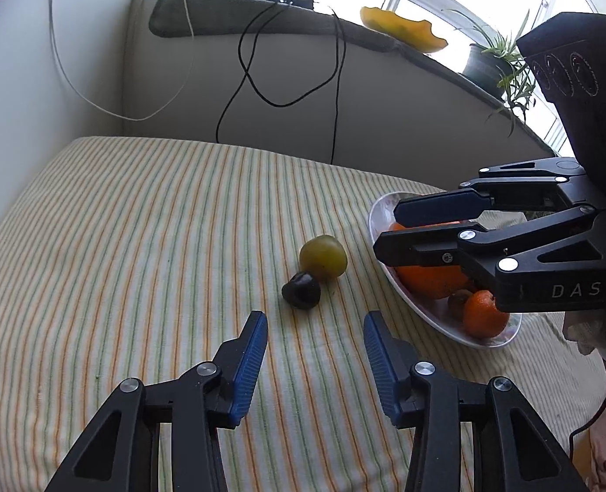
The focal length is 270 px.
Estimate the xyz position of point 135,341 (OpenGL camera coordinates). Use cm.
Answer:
(-9.7, -5.4, -12.6)

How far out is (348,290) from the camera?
0.637 feet

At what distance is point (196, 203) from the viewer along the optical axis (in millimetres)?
215

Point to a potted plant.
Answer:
(492,59)

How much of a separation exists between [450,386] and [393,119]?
1.688ft

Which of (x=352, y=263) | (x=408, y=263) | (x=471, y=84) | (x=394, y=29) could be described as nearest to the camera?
(x=408, y=263)

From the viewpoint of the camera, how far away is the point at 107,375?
0.105 metres

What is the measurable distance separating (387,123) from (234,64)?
1.007 feet

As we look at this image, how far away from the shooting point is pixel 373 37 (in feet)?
1.125

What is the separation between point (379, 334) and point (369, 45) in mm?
461

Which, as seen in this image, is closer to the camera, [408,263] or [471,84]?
[408,263]

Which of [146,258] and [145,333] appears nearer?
[145,333]

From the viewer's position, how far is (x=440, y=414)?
0.053 m

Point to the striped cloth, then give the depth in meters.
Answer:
[146,242], 0.174 meters

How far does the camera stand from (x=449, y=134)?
0.494 meters

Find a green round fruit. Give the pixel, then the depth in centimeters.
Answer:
(324, 256), 18.0 centimeters

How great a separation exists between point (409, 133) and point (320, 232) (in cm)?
39.7

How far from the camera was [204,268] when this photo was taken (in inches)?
6.92

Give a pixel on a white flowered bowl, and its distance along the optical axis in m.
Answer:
[496,343], 0.152 m

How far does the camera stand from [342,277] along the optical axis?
0.202 m

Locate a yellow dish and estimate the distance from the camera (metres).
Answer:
(404, 28), 0.335 metres

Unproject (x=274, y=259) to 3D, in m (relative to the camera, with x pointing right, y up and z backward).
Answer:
(-0.021, -0.010, -0.196)

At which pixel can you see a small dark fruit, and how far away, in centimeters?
[302, 291], 16.5 centimeters
